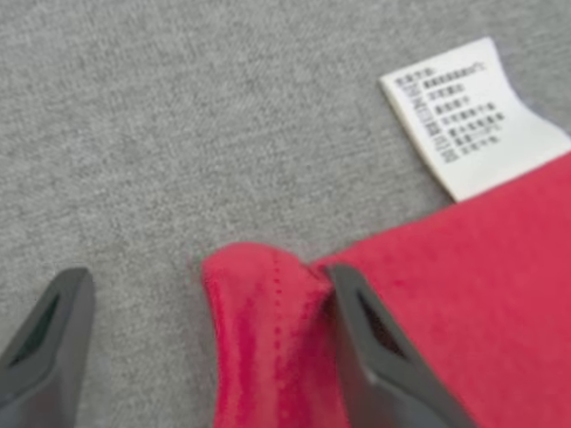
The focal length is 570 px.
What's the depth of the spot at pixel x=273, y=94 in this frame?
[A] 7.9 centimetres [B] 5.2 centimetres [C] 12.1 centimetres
C
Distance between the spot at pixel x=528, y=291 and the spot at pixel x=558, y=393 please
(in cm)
1.9 centimetres
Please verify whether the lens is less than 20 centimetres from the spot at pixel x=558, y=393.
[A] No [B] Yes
B
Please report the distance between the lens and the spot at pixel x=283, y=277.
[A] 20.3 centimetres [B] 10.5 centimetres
B
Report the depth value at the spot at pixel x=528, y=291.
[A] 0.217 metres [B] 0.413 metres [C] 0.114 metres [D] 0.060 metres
C
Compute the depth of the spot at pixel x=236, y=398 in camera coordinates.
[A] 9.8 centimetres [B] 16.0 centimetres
A
